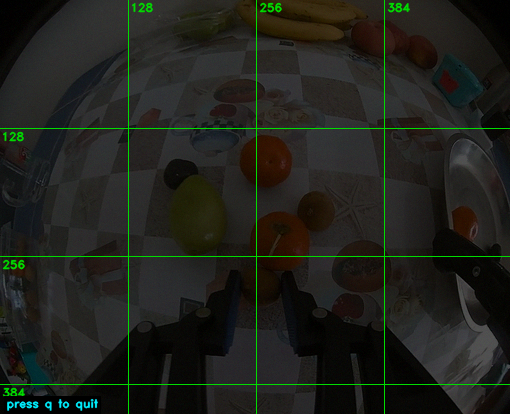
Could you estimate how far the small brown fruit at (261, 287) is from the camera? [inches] roughly 4.5 in
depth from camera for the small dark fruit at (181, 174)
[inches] roughly 5.3 in
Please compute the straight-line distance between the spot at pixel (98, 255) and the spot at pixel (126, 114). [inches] roughly 6.9 in
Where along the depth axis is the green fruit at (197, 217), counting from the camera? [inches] roughly 4.4 in
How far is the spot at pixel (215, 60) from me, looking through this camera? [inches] roughly 7.3 in
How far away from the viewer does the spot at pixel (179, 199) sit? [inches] roughly 4.6 in
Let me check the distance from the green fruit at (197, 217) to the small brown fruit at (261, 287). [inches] roughly 2.2 in
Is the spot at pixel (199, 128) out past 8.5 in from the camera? no
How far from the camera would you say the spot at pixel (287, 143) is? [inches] roughly 6.2 in
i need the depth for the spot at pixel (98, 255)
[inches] roughly 5.8 in
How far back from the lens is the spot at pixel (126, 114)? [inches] roughly 7.1 in
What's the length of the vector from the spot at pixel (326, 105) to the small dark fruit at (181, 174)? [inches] roughly 6.0 in
